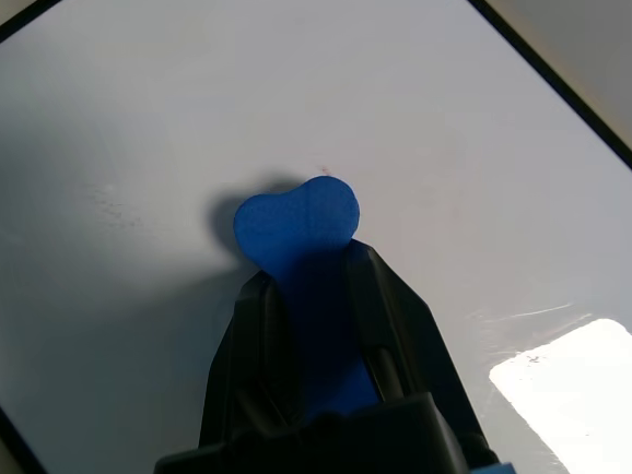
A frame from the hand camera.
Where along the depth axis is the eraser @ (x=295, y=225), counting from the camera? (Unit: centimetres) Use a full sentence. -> The eraser @ (x=295, y=225) sits 12.8 cm from the camera.
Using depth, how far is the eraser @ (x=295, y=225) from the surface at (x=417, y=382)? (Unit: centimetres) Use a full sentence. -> The real-world distance between the eraser @ (x=295, y=225) and the surface at (x=417, y=382) is approximately 6.2 cm.
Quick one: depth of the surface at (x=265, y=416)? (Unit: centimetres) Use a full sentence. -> The distance from the camera to the surface at (x=265, y=416) is 9.0 cm.
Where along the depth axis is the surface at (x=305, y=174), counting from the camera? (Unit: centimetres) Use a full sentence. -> The distance between the lens and the surface at (x=305, y=174) is 16.2 cm.
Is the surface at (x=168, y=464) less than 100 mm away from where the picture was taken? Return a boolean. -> True
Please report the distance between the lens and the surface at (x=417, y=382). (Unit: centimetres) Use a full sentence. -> Measured from the camera, the surface at (x=417, y=382) is 8.0 cm away.
